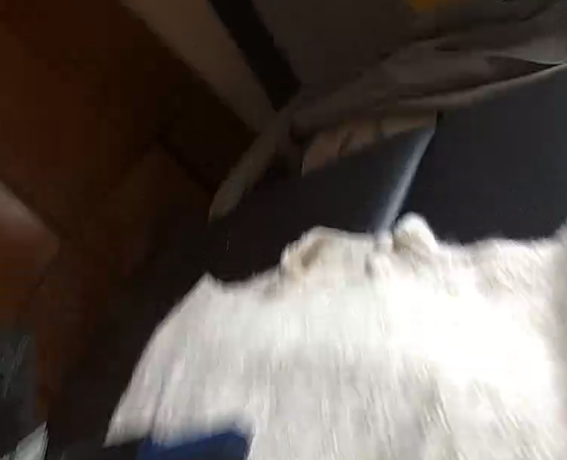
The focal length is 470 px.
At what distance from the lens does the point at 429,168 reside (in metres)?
0.41

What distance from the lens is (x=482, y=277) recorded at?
0.24m

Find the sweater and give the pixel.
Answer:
(423, 390)

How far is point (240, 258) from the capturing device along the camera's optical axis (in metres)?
0.57

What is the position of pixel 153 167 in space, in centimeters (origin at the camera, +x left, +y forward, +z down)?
(40.4, 140.1, -20.6)

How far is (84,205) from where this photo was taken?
4.073ft

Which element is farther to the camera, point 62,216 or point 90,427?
point 62,216

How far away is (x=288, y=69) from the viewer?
46.60 inches

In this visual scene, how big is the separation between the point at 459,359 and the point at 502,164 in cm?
20.4

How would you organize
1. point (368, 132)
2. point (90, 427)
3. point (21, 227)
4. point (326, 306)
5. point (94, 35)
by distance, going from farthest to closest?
point (94, 35) → point (21, 227) → point (368, 132) → point (90, 427) → point (326, 306)

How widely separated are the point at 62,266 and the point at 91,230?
0.13 metres

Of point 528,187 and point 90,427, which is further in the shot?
point 90,427

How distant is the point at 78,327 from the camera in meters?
1.14

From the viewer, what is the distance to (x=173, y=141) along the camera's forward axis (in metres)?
1.46

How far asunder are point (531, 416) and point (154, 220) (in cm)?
130.0

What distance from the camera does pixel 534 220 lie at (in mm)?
272

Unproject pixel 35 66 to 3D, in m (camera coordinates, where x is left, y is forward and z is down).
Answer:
(0.760, 1.216, -0.535)

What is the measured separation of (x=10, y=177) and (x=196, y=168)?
59.7 cm
